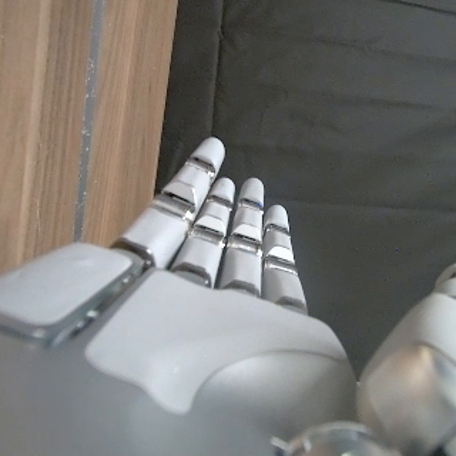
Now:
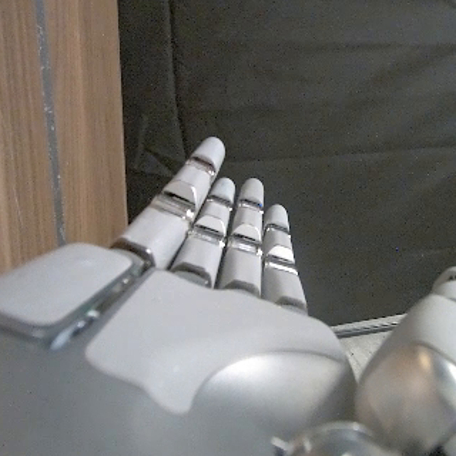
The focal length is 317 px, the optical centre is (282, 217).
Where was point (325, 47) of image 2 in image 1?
[362, 101]
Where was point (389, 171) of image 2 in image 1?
[415, 230]
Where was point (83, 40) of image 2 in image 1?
[132, 72]
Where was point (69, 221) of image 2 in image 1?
[87, 235]
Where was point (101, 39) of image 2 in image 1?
[151, 71]
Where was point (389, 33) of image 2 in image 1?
[429, 94]
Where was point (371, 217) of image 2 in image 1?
[390, 274]
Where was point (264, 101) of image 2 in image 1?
[295, 144]
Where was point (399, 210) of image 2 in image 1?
[421, 271]
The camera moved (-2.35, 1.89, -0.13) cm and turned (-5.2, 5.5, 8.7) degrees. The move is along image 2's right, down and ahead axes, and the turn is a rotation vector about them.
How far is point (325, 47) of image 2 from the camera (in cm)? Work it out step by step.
In image 1: (362, 101)
Lens distortion: small, but non-square pixels can throw off triangulation
Estimated depth ≈ 61.9 cm
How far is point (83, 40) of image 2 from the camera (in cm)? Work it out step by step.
In image 1: (132, 72)
Lens distortion: small, but non-square pixels can throw off triangulation
Estimated depth ≈ 38.9 cm
